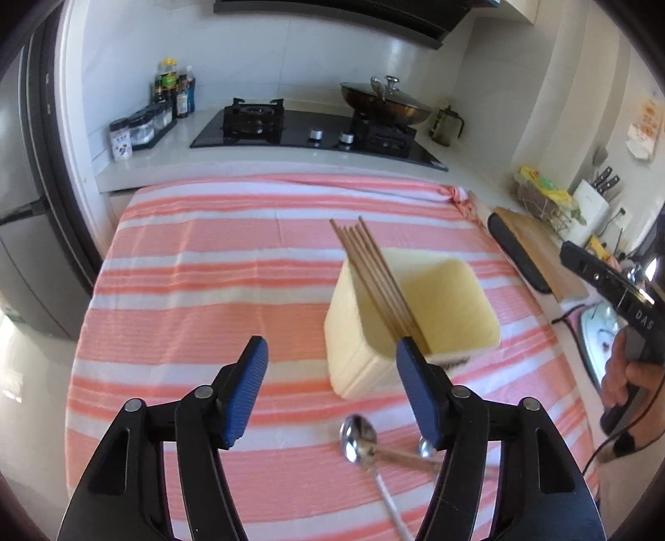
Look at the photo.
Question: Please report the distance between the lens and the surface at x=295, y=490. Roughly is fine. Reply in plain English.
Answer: About 20 cm from the camera.

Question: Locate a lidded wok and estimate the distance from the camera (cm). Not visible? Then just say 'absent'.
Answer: x=384, y=102, 61 cm

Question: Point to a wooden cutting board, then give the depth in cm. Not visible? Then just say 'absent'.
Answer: x=536, y=250, 48 cm

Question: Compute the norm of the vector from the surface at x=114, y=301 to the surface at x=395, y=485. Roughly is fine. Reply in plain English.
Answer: Just about 45 cm.

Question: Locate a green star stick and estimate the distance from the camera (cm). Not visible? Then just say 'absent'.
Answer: absent

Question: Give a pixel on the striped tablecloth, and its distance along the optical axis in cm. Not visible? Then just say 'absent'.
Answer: x=207, y=270, 36 cm

